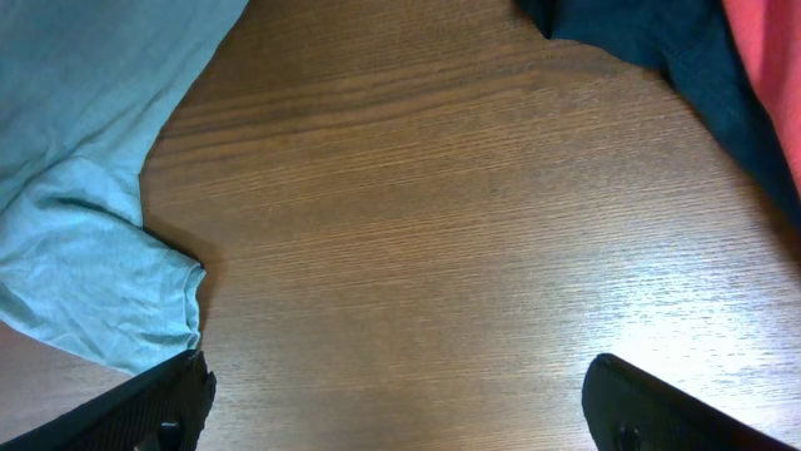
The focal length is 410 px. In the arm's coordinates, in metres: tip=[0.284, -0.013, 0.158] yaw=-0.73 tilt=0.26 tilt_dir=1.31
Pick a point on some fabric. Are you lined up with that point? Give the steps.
Fabric: pixel (104, 60)
Spot straight below the gripper: (430, 228)
Offset right in the picture ≈ -0.216 m
Offset up in the picture ≈ 0.106 m
Picture right, in the arm's axes = (cos(yaw), sin(yaw)) = (cos(-0.73), sin(-0.73)) = (0.745, -0.667)
Picture up, in the arm's axes = (-sin(yaw), cos(yaw)) = (0.667, 0.745)
Move = offset right × picture right + offset up × picture up = -0.216 × (0.745, -0.667) + 0.106 × (0.667, 0.745) = (-0.090, 0.223) m
Target = tip + move = (0.284, -0.013) + (-0.090, 0.223) = (0.194, 0.210) m
Distance to move = √((-0.090)² + 0.223²) = 0.240 m
Lined up (within 0.02 m)? 0.240 ≥ 0.02, so no
